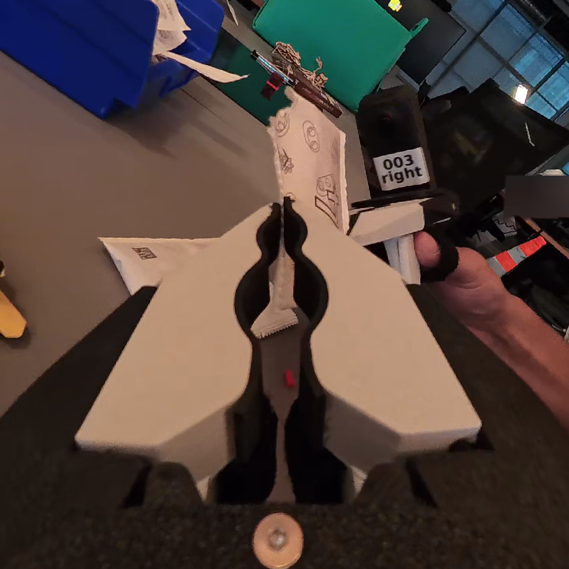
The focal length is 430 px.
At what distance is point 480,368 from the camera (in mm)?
78

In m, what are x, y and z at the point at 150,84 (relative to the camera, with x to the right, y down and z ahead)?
(-0.106, -0.161, 0.324)

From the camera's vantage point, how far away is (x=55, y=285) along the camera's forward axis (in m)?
0.21

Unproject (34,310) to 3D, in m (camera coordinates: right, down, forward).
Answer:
(-0.112, 0.010, 0.194)

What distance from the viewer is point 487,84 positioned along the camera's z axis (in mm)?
1216

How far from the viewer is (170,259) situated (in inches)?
10.06

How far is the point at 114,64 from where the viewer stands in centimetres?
30.2

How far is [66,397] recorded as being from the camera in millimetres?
73

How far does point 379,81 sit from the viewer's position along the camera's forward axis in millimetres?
1184

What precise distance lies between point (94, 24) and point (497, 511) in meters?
0.35

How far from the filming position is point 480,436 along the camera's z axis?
68mm

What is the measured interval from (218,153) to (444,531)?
0.42m

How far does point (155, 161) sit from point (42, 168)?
10.2cm

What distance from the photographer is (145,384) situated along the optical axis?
0.246 ft

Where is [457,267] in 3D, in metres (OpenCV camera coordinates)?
(0.108, -0.013, 0.267)
